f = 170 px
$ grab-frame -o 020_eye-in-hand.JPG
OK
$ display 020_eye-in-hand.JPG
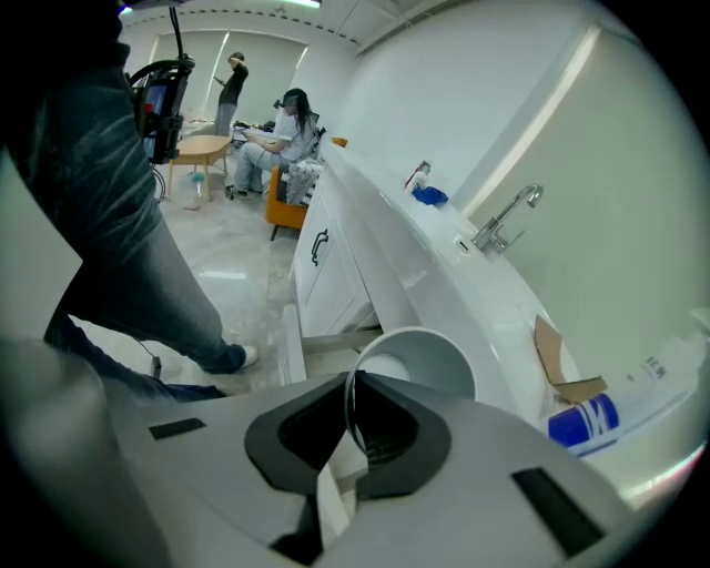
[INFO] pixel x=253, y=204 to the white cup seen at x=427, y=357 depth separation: 1225 mm.
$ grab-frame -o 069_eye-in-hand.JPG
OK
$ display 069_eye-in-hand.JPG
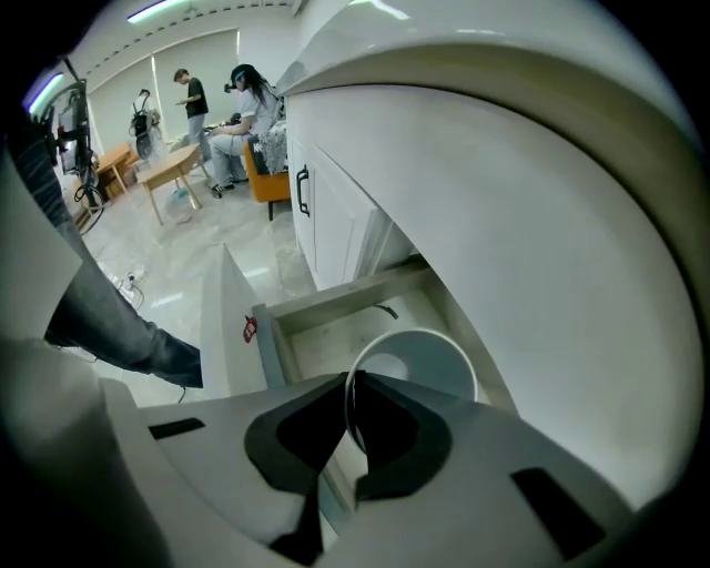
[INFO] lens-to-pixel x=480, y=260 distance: 67 mm.
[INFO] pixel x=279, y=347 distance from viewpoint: 127 mm.
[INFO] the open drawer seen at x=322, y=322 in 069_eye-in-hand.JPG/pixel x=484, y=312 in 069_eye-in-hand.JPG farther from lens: The open drawer seen at x=322, y=322 in 069_eye-in-hand.JPG.
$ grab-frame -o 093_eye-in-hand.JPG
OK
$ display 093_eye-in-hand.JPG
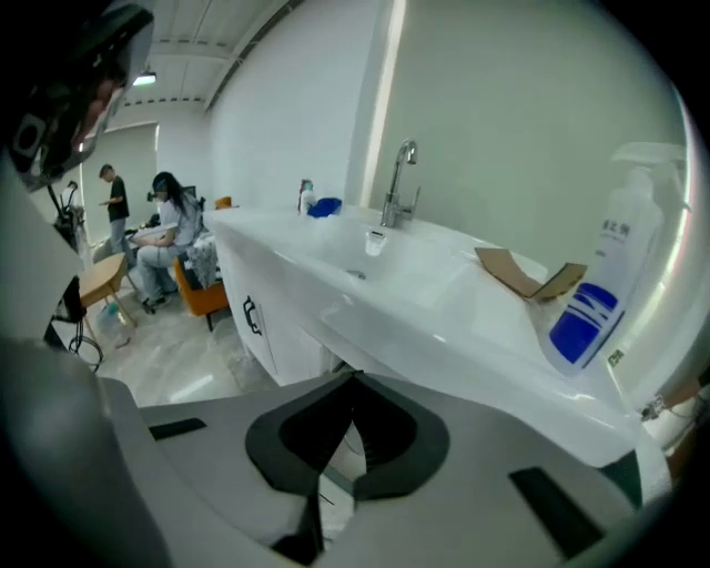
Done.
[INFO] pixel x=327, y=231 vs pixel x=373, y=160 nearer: Pixel x=327, y=231.
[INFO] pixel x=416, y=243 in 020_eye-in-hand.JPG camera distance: 160 mm.
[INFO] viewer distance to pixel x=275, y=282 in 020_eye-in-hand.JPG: 981 mm.
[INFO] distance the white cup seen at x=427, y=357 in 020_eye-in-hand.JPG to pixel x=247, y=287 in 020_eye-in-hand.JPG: 1010 mm.
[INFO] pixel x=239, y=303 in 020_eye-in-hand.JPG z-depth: 795 mm.
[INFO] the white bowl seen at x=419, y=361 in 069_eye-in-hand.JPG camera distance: 125 mm.
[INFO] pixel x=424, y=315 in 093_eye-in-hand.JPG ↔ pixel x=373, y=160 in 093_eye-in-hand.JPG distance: 862 mm.
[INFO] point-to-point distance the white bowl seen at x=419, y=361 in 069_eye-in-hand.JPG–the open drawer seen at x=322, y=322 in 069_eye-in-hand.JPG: 122 mm.
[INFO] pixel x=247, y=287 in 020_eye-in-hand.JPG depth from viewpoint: 870 mm.
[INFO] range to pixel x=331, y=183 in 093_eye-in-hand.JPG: 694 mm.
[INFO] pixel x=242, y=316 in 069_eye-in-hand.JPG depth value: 102 mm.
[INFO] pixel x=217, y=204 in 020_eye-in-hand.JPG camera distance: 1147 mm.
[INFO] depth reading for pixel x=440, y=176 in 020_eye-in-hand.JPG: 639 mm.
